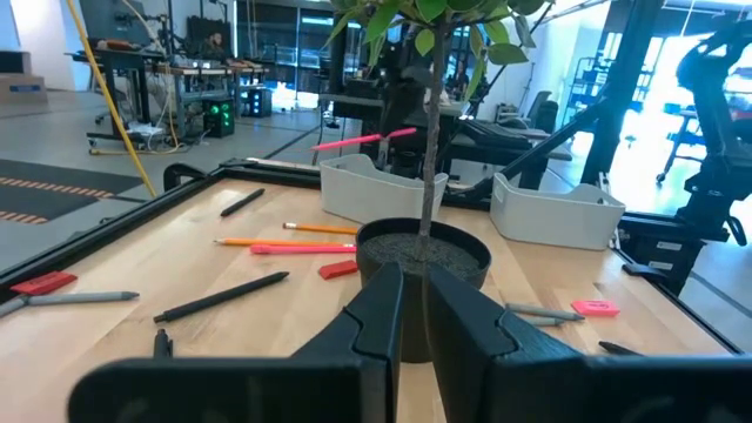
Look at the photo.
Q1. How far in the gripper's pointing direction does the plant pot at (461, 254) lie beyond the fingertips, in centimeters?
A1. 22.9 centimeters

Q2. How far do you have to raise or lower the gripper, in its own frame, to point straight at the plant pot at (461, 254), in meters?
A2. 0.102 meters down

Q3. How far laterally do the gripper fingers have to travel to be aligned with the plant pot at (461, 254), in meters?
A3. 0.066 meters to the right

